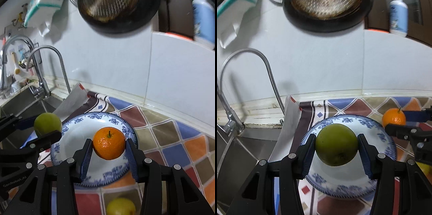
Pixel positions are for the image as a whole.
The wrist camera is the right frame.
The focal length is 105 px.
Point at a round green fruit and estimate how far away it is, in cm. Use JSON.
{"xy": [336, 144], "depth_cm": 9.4}
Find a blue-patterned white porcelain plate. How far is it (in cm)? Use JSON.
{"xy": [373, 130], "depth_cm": 25.3}
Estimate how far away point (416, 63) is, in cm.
25.7
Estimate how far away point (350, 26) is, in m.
0.197
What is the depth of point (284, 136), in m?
0.220
